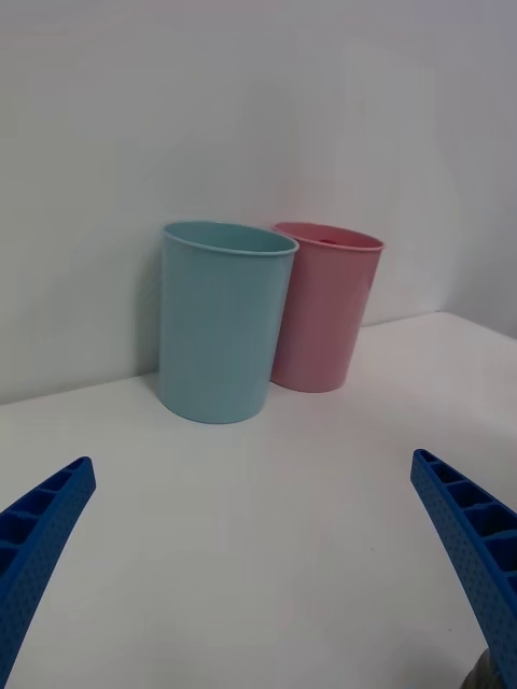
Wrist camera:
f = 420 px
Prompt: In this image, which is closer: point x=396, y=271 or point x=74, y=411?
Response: Point x=74, y=411

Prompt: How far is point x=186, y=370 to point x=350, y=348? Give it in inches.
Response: 10.3 inches

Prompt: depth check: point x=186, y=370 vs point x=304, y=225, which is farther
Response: Point x=304, y=225

